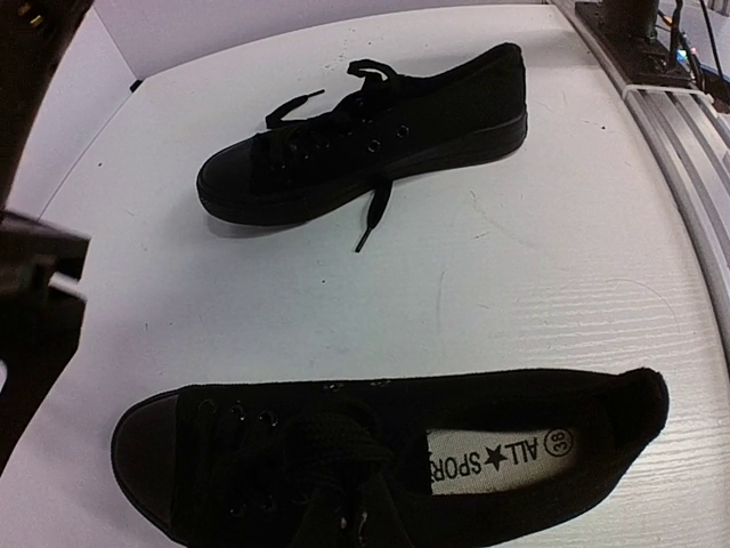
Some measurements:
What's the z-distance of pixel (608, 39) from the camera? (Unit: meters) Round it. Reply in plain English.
Relative to the camera, pixel (608, 39) sits at a depth of 0.30 meters.
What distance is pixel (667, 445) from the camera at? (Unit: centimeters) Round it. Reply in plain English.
In this image, the depth of pixel (667, 445) is roughly 13 centimeters.
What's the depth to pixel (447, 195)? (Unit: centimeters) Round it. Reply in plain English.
The z-distance from the camera to pixel (447, 195) is 25 centimeters.
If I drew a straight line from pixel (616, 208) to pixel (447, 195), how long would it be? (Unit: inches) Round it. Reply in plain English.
As the crow flies, pixel (616, 208) to pixel (447, 195) is 5 inches.
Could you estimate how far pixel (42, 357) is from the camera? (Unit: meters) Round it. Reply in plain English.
Looking through the camera, pixel (42, 357) is about 0.08 meters away.
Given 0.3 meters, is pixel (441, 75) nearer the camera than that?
yes
